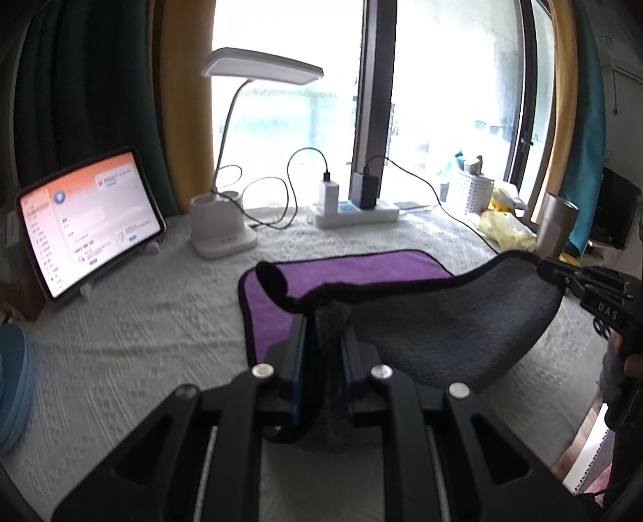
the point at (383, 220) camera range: 504mm
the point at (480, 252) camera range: 420mm
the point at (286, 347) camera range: 90mm
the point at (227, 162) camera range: 551mm
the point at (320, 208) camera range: 465mm
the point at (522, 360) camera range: 212mm
